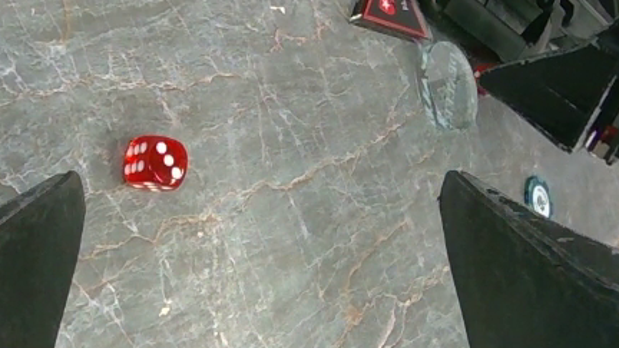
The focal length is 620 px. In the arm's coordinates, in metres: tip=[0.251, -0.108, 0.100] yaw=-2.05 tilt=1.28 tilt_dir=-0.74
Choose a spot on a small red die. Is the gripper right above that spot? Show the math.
Small red die: pixel (155, 155)
Where the gripper would land: (86, 222)
Offset right in the picture ≈ 0.018 m
Offset up in the picture ≈ 0.024 m
Picture right, in the arm's axes = (cos(yaw), sin(yaw)) = (cos(-2.05), sin(-2.05)) = (-0.461, -0.887)
Picture up, in the arm's axes = (-sin(yaw), cos(yaw)) = (0.887, -0.461)
Move = offset right · picture right + offset up · picture up = 0.018 · (-0.461, -0.887) + 0.024 · (0.887, -0.461) = (0.013, -0.027) m
New position = tip + move = (0.251, -0.108) + (0.013, -0.027) = (0.264, -0.135) m
Distance to move = √(0.013² + (-0.027)²) = 0.030 m
Lined up (within 0.02 m)? 0.030 ≥ 0.02, so no
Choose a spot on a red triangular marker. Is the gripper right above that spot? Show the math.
Red triangular marker: pixel (387, 12)
Where the gripper would land: (86, 222)
Offset right in the picture ≈ 0.170 m
Offset up in the picture ≈ 0.132 m
Picture right, in the arm's axes = (cos(yaw), sin(yaw)) = (cos(-2.05), sin(-2.05)) = (-0.461, -0.887)
Picture up, in the arm's axes = (-sin(yaw), cos(yaw)) = (0.887, -0.461)
Move = offset right · picture right + offset up · picture up = 0.170 · (-0.461, -0.887) + 0.132 · (0.887, -0.461) = (0.039, -0.212) m
New position = tip + move = (0.251, -0.108) + (0.039, -0.212) = (0.290, -0.320) m
Distance to move = √(0.039² + (-0.212)²) = 0.216 m
Lined up (within 0.02 m)? 0.216 ≥ 0.02, so no
